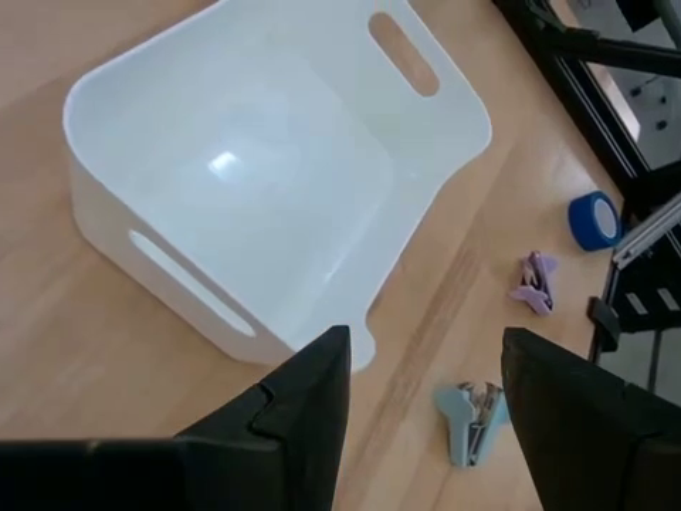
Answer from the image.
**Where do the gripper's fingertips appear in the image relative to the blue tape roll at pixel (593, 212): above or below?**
below

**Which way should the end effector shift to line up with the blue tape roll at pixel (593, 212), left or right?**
right

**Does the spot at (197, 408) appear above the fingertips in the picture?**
no

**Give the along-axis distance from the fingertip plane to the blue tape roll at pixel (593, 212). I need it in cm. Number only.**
36.1

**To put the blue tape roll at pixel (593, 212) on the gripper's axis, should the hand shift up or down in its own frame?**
down

